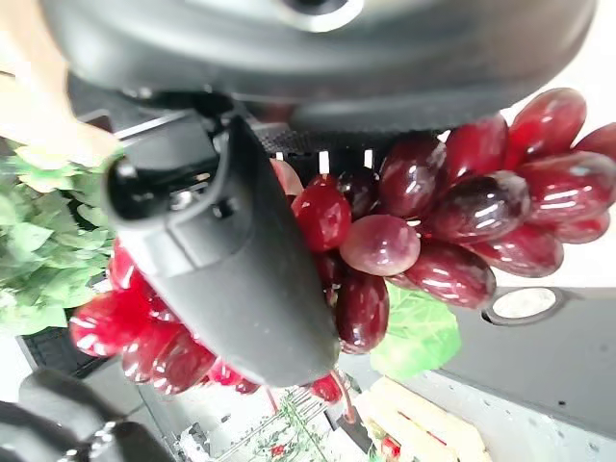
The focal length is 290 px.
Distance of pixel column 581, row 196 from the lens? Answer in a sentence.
It's about 8.7 cm away.
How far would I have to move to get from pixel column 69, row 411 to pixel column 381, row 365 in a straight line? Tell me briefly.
About 18.0 cm, straight-line.
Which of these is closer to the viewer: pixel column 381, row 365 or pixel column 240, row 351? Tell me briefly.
Pixel column 240, row 351, by the look of it.
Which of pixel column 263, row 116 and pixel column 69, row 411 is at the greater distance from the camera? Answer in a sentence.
Pixel column 69, row 411 sits farther back.
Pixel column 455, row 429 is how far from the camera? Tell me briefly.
Roughly 64.7 cm from the viewpoint.
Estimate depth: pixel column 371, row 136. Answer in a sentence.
The depth is 7.9 cm.
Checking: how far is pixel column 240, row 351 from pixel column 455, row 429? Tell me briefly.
Around 78.2 cm, point to point.
